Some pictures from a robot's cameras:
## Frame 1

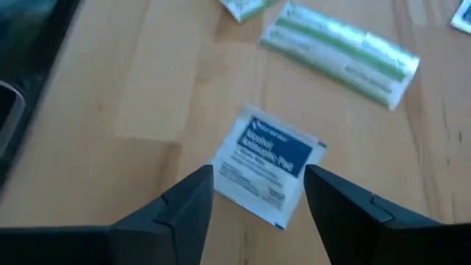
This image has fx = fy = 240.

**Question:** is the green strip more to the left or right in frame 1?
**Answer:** right

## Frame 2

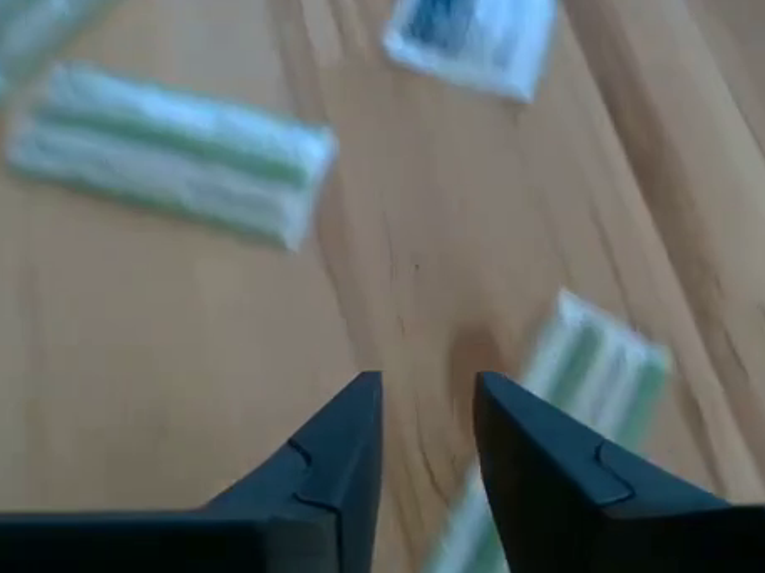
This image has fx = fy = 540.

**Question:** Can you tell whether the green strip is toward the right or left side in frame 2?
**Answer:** left

